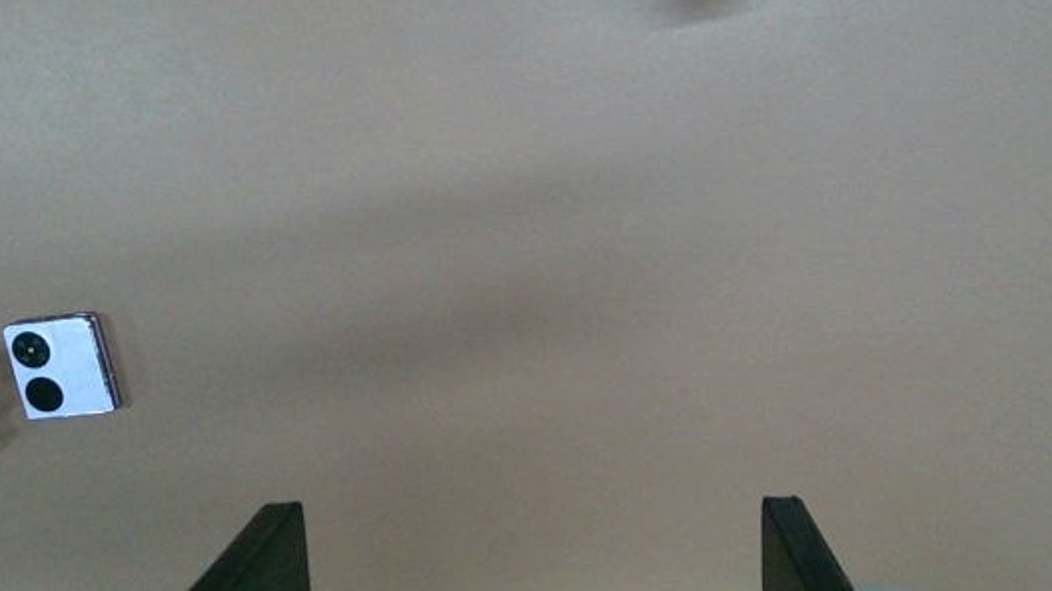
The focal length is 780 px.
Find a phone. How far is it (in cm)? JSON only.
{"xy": [62, 368], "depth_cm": 63.2}
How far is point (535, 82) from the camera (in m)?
0.59
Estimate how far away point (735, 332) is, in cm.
62.6
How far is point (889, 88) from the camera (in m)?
0.58
